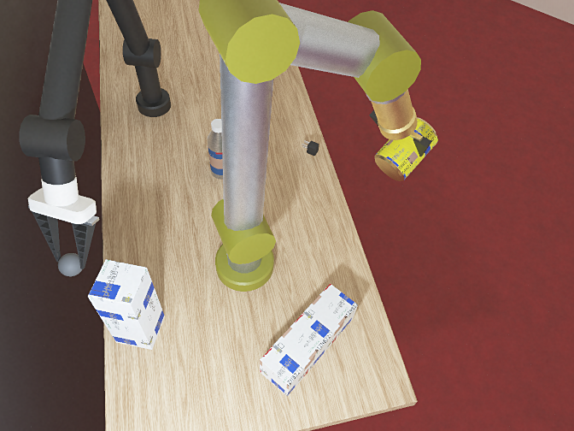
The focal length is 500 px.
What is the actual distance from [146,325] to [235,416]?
0.227 metres

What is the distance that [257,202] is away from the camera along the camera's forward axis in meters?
0.853

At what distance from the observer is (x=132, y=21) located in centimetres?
107.5

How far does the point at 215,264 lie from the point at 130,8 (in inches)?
21.72

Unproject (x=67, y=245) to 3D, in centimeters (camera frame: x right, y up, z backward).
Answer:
(-60.9, -8.2, -142.5)

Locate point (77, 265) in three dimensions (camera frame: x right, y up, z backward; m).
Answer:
(-0.379, -0.091, -0.924)

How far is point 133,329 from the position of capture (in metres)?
0.895

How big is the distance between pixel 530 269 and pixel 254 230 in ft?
5.106

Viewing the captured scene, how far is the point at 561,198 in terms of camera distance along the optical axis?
88.78 inches

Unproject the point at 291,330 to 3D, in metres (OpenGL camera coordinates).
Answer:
(0.009, -0.212, -0.926)

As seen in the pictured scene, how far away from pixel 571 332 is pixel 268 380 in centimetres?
146.6

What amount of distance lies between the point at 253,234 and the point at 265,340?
0.750 ft

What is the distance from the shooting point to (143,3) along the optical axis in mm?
1615

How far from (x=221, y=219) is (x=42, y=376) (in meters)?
0.532

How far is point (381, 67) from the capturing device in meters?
0.712

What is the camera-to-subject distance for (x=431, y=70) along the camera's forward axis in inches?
108.15

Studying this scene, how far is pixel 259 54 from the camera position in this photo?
59.0 centimetres

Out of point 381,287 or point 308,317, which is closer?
point 308,317

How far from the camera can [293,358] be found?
89.5 cm
